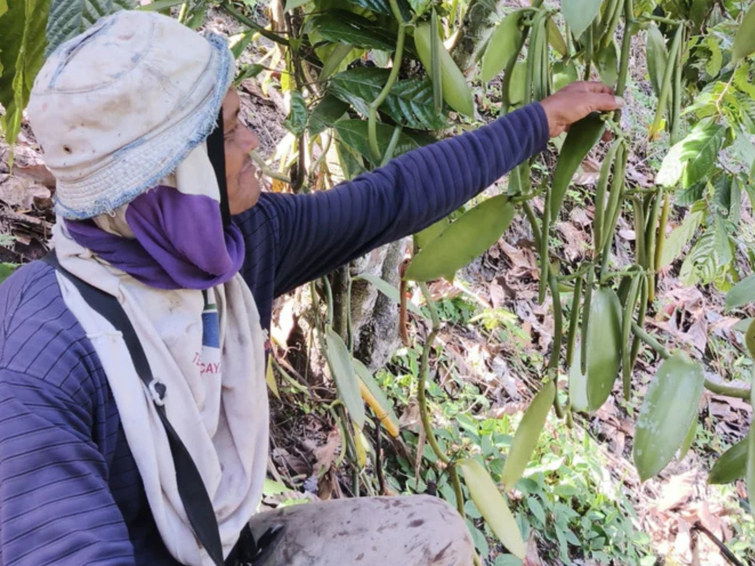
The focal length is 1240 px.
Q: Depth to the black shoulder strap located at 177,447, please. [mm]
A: 1513 mm
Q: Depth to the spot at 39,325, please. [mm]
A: 1400 mm
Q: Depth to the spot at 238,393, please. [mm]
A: 1673 mm
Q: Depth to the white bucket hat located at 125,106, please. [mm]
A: 1421 mm
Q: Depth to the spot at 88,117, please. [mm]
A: 1416 mm
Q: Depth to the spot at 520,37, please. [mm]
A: 1636 mm
